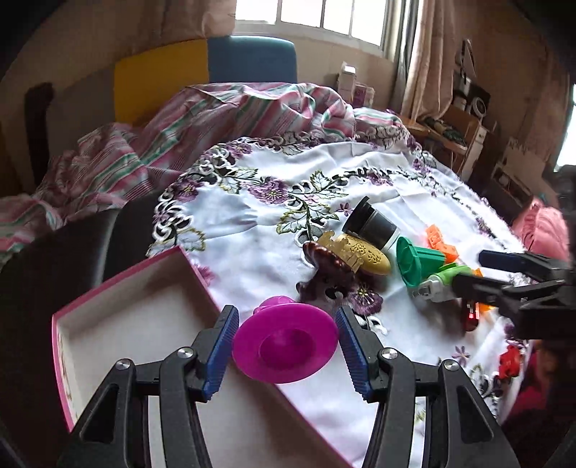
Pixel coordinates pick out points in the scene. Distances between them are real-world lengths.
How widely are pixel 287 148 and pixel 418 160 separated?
0.369 m

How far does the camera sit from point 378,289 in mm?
234

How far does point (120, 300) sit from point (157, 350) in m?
0.072

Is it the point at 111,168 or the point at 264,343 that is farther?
the point at 111,168

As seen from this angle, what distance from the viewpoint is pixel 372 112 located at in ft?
1.685

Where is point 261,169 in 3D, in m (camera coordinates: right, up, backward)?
(-0.046, 0.155, -0.395)

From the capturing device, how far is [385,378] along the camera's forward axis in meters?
0.063

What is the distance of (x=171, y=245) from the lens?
24.9cm

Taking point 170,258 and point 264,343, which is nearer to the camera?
point 264,343

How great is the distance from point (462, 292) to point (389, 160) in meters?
0.439

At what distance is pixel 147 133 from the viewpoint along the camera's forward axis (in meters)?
0.467

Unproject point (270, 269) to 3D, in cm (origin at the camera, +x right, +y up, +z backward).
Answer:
(-1.7, -1.9, -24.2)

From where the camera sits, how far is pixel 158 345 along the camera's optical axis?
16.4 centimetres

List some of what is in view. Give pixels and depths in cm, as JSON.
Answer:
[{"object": "open pink box", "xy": [126, 299], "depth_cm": 18.5}, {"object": "magenta round flanged toy", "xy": [284, 342], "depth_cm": 10.7}]

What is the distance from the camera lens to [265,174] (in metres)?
0.376

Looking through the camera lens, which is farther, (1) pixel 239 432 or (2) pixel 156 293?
(2) pixel 156 293

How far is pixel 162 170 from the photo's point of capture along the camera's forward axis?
44.4cm

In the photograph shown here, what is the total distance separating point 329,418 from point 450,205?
1.574ft
